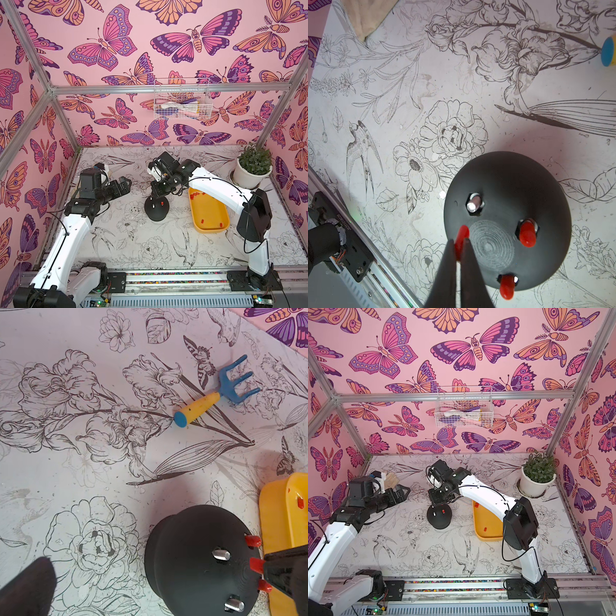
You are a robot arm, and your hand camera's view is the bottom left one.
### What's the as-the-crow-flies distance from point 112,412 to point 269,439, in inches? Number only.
13

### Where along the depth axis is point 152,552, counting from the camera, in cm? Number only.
31

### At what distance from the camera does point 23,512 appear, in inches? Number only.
10

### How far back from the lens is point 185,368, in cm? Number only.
40

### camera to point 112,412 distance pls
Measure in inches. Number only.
13

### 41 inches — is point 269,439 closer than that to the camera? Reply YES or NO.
YES

